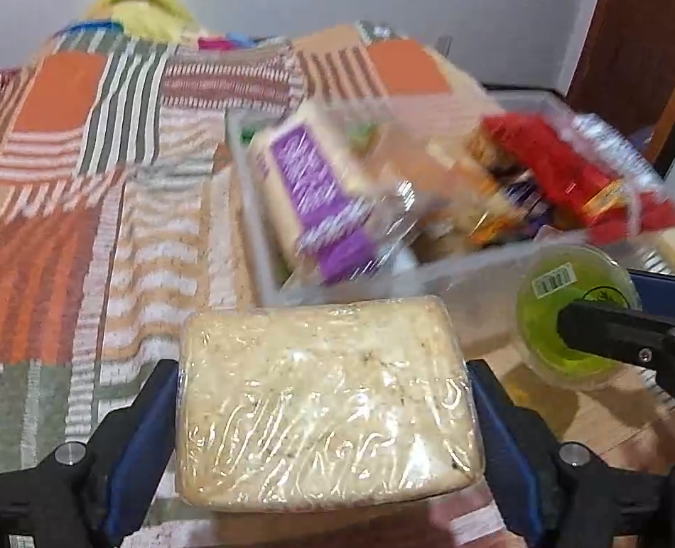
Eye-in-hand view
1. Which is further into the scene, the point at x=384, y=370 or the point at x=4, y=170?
point at x=4, y=170
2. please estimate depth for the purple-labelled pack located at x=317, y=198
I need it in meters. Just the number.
0.173
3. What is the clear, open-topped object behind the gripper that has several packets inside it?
A plastic storage bin
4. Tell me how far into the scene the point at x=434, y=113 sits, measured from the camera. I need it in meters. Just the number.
0.289
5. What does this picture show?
A gripper holds a pale, plastic-wrapped block in front of a clear bin of packaged items on a patchwork cloth.
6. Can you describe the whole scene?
A black and blue gripper holds a pale rectangular block wrapped in clear plastic. Behind it, a clear plastic bin filled with colorful packages sits on a patchwork cloth with stripes and orange patches. To the right, a round green container with a barcode sticker is next to another dark gripper part.
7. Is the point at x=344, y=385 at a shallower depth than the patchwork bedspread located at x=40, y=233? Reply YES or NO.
YES.
